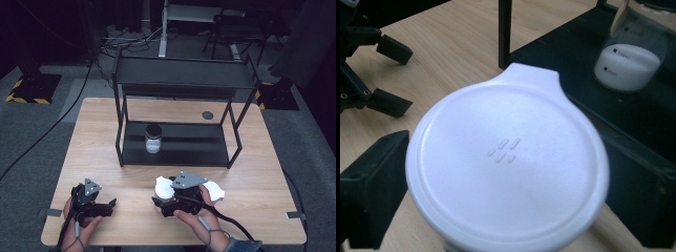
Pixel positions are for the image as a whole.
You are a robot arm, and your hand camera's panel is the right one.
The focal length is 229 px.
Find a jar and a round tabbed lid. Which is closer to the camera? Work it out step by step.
Jar: at (628, 58), depth ≈ 20.6 cm
Round tabbed lid: at (506, 162), depth ≈ 6.0 cm
Compare the depths: 6.0 < 20.6
Answer: round tabbed lid
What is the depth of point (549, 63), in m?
0.270
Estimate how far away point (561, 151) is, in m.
0.060
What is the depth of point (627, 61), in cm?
20.9
